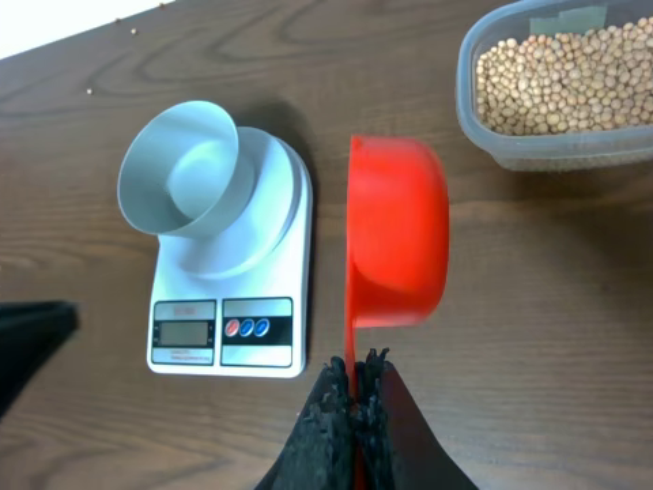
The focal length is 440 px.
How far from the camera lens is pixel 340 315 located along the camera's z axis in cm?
35.8

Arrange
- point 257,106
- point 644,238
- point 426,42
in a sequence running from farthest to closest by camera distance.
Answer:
point 257,106 → point 426,42 → point 644,238

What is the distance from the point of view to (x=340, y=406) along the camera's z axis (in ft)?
0.264

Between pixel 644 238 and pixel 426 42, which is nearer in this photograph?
pixel 644 238

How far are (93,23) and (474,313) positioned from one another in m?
0.638

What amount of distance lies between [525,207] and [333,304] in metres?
0.168

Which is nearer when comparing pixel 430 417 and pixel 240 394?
pixel 430 417

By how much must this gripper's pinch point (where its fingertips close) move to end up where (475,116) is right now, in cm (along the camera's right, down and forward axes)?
(9.5, -12.0, 19.4)

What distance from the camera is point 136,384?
0.415m

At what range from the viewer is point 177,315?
39.7 centimetres

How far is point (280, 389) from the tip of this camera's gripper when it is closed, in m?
0.279

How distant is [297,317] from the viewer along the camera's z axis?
0.351 metres

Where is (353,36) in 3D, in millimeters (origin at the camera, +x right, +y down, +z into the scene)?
(27, -212, 444)

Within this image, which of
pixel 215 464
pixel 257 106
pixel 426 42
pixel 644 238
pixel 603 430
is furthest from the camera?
pixel 257 106

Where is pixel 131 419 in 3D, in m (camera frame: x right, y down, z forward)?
(-0.177, 0.159, 0.406)

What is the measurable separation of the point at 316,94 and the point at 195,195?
0.154 m

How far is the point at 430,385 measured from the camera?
31.5 centimetres

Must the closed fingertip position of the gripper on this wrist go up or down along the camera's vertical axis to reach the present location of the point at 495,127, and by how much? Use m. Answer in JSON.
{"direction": "up", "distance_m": 0.114}

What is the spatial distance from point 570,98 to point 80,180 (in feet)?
1.714

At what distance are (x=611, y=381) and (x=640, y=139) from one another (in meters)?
0.151

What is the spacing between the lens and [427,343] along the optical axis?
325 millimetres

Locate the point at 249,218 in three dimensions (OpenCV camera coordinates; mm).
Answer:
(-64, -22, 374)

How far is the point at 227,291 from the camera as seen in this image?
381 millimetres

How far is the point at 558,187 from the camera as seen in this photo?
321 millimetres

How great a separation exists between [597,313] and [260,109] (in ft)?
1.172

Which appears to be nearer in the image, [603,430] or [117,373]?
[603,430]

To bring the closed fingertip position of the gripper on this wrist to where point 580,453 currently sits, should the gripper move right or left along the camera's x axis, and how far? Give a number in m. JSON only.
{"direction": "right", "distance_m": 0.155}
